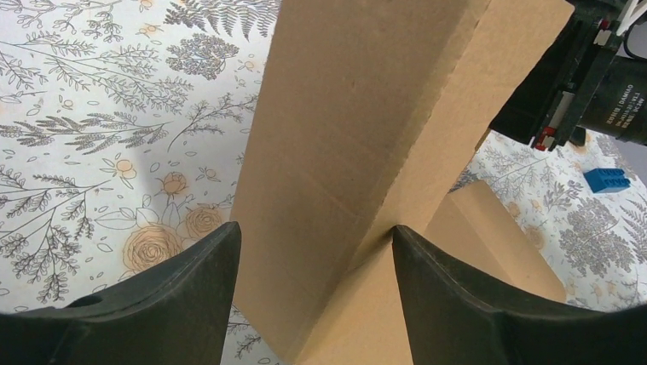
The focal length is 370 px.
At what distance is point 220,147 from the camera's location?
0.318 metres

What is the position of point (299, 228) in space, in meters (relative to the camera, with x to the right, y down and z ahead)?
(-0.010, 0.019, 0.154)

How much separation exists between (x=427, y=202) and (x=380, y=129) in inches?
2.45

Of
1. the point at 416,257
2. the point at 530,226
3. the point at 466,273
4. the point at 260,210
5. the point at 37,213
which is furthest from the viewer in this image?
the point at 530,226

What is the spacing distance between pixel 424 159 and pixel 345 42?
1.87 inches

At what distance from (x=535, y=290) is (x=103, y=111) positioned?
447mm

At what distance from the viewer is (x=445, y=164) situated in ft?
0.489

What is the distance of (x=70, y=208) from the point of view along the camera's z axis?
9.82 inches

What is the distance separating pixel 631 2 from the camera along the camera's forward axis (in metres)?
0.248

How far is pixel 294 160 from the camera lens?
0.144 m

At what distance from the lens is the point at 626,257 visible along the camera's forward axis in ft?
1.582

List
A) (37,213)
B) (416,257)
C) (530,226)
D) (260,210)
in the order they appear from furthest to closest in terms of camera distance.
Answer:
(530,226) > (37,213) > (260,210) > (416,257)

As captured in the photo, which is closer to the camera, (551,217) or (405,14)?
(405,14)

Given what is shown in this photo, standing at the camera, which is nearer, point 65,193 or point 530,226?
point 65,193

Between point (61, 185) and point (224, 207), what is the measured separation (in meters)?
0.112

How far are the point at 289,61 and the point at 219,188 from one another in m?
0.190

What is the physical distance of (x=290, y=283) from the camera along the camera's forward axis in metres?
0.170

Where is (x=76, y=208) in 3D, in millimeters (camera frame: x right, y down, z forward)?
(-171, 18, 251)

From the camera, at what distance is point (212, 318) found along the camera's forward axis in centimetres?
11.1

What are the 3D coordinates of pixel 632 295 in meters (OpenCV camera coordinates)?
(0.386, 0.141, 0.450)

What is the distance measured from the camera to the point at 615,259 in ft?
1.544

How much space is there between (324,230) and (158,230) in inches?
6.76

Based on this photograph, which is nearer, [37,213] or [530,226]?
[37,213]
